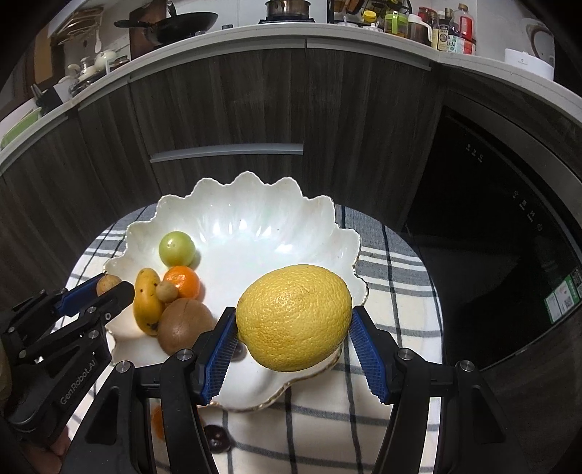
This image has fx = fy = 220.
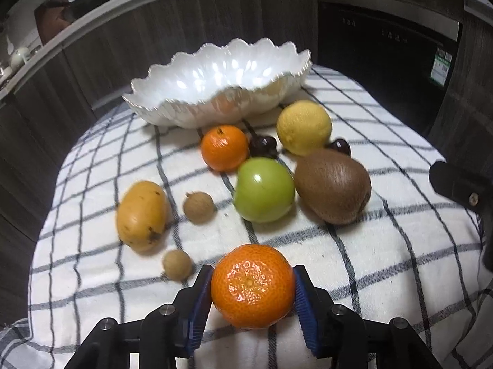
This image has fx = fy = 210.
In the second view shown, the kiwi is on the right.
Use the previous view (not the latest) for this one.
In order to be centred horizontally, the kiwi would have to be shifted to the right.
